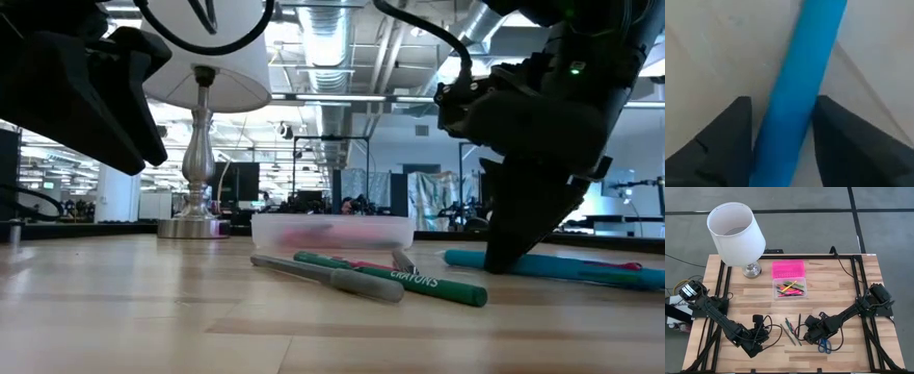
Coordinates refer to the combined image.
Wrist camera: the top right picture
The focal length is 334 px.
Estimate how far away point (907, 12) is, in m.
0.099
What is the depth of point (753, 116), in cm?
9.8
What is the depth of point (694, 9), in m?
0.098
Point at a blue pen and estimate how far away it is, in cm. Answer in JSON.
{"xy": [795, 86], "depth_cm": 9.3}
